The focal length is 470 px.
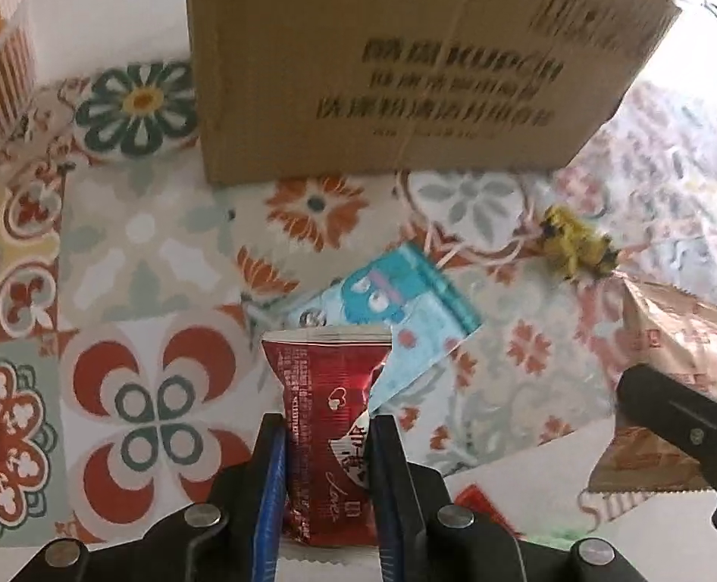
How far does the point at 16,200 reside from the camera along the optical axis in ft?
0.694

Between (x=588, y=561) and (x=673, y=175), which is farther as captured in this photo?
(x=673, y=175)

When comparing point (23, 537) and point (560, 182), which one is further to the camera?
point (560, 182)

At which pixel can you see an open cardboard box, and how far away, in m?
(394, 48), 0.173 m

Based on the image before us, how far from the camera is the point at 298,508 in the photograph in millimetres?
105

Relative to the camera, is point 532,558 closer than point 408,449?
Yes

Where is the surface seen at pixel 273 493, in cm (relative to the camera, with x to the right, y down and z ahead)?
(-1.7, 4.2, 8.8)

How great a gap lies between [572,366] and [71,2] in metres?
0.481

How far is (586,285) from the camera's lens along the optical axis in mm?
260

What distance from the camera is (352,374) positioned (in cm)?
11.4

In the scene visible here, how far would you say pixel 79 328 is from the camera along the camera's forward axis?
191mm

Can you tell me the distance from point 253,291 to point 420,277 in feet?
0.256

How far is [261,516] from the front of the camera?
0.079 meters

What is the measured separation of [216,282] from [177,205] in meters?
0.051

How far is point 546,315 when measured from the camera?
0.245 m

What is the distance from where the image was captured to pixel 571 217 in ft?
0.862

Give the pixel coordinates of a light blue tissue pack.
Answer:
(394, 312)

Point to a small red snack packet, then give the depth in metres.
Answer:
(326, 403), 0.109 metres

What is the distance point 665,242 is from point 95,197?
1.257 feet

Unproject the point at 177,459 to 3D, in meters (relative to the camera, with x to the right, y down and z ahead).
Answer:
(-0.076, 0.071, 0.178)
